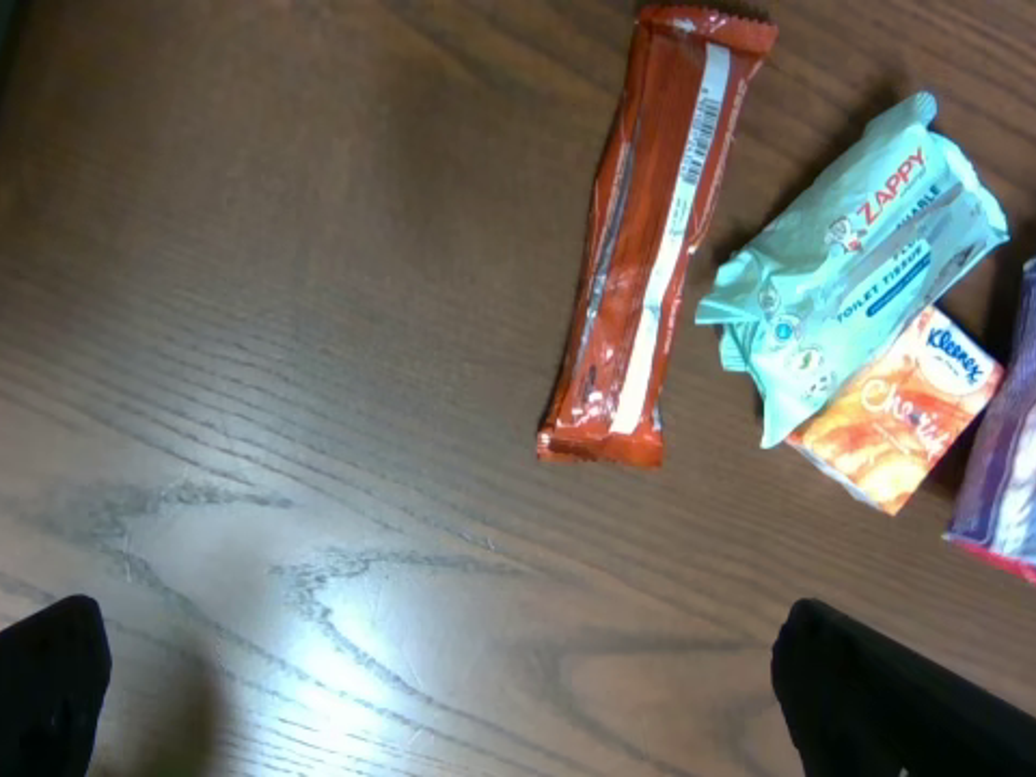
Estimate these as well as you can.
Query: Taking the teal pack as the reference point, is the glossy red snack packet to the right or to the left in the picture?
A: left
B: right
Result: A
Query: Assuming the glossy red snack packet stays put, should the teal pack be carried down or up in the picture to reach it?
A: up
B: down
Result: A
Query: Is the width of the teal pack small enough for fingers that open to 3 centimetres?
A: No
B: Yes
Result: A
